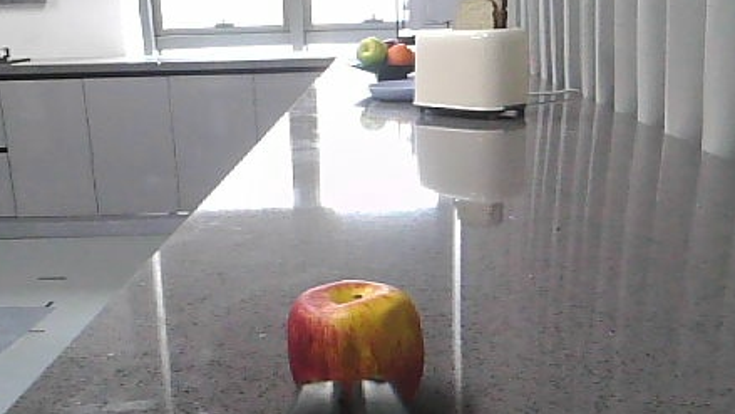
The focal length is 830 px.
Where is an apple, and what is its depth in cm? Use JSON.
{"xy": [357, 334], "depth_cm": 41.4}
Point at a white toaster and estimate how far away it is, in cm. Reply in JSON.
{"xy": [472, 67], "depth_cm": 159.5}
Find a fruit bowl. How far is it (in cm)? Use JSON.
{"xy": [384, 57], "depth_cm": 241.1}
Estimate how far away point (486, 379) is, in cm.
48.4
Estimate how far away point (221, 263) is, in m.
0.751
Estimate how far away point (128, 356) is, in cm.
54.1
